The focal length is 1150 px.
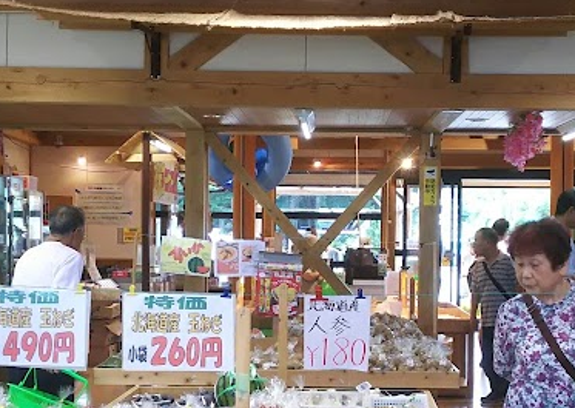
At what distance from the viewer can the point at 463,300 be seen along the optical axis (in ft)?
70.4

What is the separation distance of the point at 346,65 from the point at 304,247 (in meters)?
2.21

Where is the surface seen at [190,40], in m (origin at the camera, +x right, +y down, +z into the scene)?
(-0.70, -1.17, 8.33)

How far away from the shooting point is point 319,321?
526cm

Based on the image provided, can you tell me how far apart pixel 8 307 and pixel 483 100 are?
5155mm

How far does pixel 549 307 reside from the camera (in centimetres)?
441

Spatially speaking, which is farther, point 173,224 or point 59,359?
point 173,224

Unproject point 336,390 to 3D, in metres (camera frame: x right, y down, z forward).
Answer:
(0.27, 1.02, 6.29)

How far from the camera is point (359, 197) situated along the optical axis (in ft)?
34.4

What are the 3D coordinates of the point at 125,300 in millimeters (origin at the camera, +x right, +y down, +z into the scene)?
(-578, 347, 4076)

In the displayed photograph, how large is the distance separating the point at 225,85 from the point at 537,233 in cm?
427

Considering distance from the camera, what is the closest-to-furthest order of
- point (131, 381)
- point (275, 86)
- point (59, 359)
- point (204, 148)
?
point (59, 359) < point (131, 381) < point (275, 86) < point (204, 148)

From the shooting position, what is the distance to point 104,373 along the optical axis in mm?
6001

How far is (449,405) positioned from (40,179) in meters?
8.53

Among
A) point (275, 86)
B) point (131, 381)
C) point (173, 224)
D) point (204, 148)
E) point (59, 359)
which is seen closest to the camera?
point (59, 359)

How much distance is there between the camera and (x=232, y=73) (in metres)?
8.34

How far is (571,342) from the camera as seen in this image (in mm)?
4365

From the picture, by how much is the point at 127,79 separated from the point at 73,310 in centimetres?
440

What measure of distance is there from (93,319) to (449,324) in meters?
3.82

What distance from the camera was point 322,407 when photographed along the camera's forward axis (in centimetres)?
534

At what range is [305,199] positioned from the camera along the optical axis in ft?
64.4

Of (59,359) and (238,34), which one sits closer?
(59,359)

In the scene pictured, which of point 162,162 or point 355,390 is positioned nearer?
point 355,390
